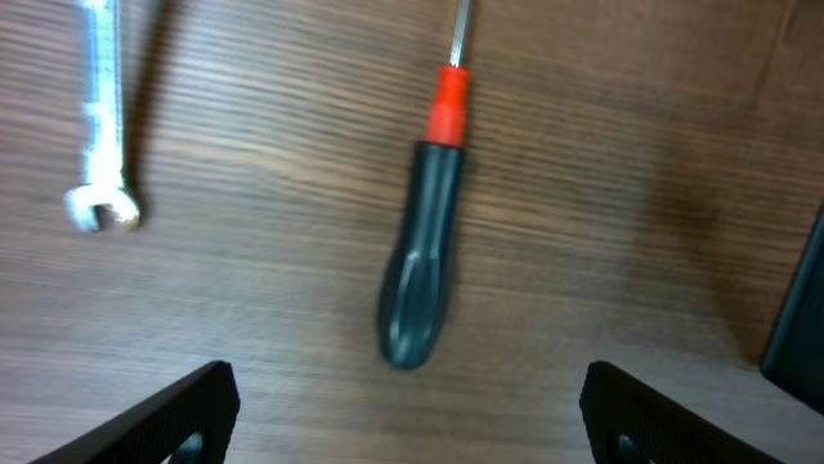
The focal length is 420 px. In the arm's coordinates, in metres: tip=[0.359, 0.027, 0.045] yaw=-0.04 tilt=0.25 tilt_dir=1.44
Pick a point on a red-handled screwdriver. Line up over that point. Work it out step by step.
Red-handled screwdriver: pixel (419, 270)
Spot straight below the gripper: (406, 307)
Error right in the picture ≈ 0.003 m
Error up in the picture ≈ 0.013 m
Picture right, in the arm's axes = (cos(yaw), sin(yaw)) = (cos(-0.04), sin(-0.04)) = (0.999, -0.040)
Picture up, in the arm's axes = (-sin(yaw), cos(yaw)) = (0.040, 0.999)
Move = error right × picture right + error up × picture up = 0.003 × (0.999, -0.040) + 0.013 × (0.040, 0.999) = (0.004, 0.013) m
New position = tip + move = (0.359, 0.027) + (0.004, 0.013) = (0.363, 0.040) m
Distance to move = √(0.004² + 0.013²) = 0.014 m
Already lined up (within 0.02 m)? 0.014 < 0.02, so yes
